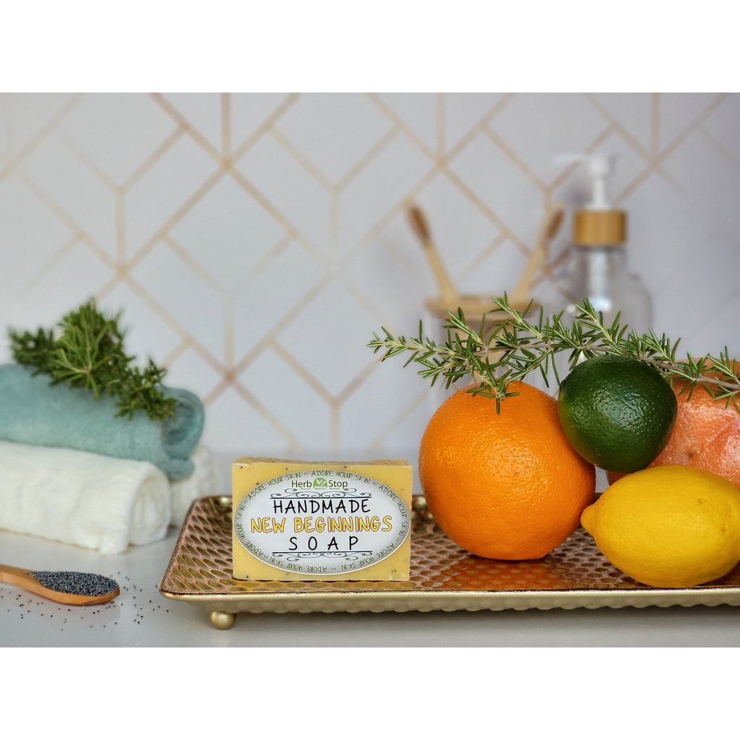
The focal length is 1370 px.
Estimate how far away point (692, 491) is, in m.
0.597
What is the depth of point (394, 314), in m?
1.046
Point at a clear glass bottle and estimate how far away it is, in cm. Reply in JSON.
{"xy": [598, 261], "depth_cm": 100.8}
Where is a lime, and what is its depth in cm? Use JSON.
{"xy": [617, 412], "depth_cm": 60.6}
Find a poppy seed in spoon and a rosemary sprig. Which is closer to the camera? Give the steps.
Poppy seed in spoon: pixel (75, 582), depth ≈ 64.7 cm
Rosemary sprig: pixel (94, 362), depth ≈ 74.3 cm
Comparison: 64.7 < 74.3
Closer to the camera: poppy seed in spoon
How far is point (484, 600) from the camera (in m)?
0.604
